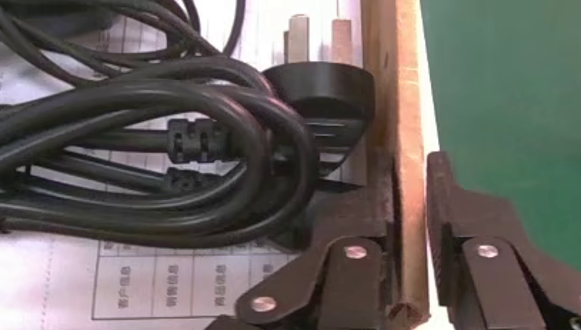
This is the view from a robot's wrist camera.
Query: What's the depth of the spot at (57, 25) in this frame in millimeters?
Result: Approximately 208 mm.
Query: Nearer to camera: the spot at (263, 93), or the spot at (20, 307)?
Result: The spot at (263, 93).
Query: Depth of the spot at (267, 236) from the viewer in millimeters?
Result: Approximately 171 mm.
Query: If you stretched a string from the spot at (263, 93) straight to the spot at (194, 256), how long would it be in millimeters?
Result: Approximately 58 mm.
